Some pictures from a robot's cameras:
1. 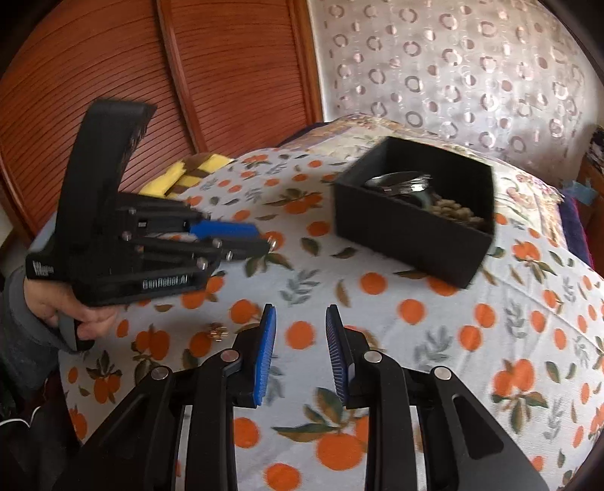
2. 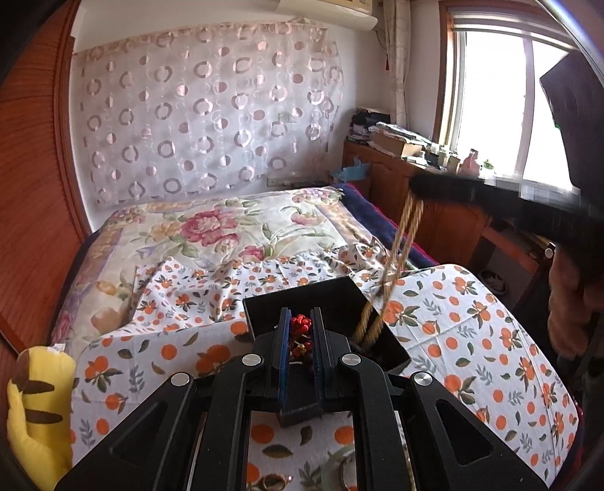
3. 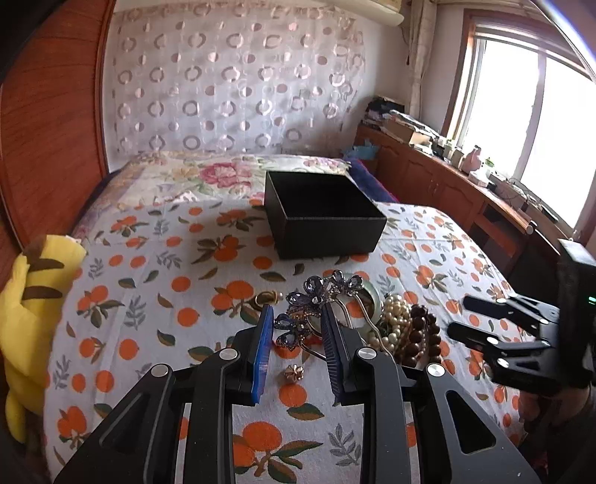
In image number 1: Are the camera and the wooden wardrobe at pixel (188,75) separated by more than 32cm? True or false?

true

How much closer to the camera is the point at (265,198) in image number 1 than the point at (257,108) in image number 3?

142.5cm

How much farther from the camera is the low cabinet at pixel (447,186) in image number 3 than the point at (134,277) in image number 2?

56.6cm

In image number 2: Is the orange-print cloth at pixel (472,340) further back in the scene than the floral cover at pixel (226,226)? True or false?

false

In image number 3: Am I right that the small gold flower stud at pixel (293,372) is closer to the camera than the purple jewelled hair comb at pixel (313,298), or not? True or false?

false

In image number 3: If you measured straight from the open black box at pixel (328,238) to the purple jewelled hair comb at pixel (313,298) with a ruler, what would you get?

13.3cm

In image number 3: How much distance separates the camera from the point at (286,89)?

163.1cm

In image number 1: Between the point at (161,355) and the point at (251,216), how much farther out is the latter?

10.2cm

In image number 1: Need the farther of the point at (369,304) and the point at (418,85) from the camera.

the point at (418,85)

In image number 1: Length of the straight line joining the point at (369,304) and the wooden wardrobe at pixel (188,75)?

90.8cm

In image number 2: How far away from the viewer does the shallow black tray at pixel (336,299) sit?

27.5cm

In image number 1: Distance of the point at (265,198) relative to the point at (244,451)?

25.4cm

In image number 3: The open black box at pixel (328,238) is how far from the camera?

25.4cm

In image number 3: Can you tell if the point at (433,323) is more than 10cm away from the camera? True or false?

true

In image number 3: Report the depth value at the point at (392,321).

19.5cm

